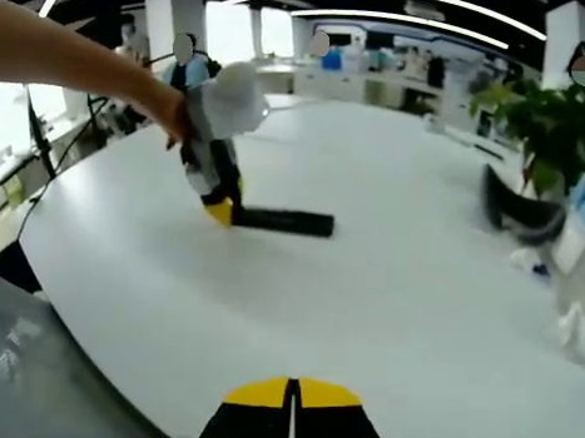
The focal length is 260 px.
<question>Which is closest to the camera between the spot at pixel (495, 294) and the spot at pixel (471, 88)?</question>
<answer>The spot at pixel (495, 294)</answer>
<question>In terms of depth, which comes first from the camera: the spot at pixel (417, 61) or the spot at pixel (401, 79)?</question>
<answer>The spot at pixel (401, 79)</answer>
<question>Looking at this photo, what's the depth of the spot at pixel (361, 89) (centimetres)?</question>
<answer>248 cm</answer>
